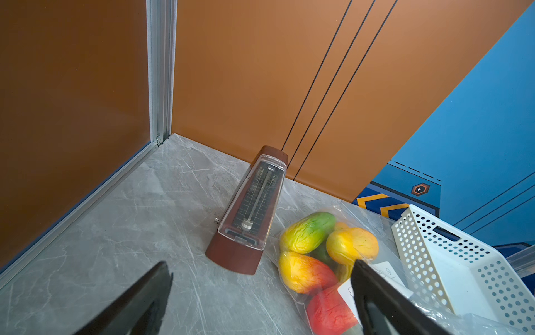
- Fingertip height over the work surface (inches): 9
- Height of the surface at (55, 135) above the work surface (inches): 4
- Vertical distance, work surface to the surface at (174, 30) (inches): 9
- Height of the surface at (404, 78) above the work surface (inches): 13
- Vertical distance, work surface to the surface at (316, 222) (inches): 3
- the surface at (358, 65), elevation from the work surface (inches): 12
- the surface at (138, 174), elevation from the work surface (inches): 0
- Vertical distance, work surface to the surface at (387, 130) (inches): 8
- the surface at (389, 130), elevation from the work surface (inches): 8
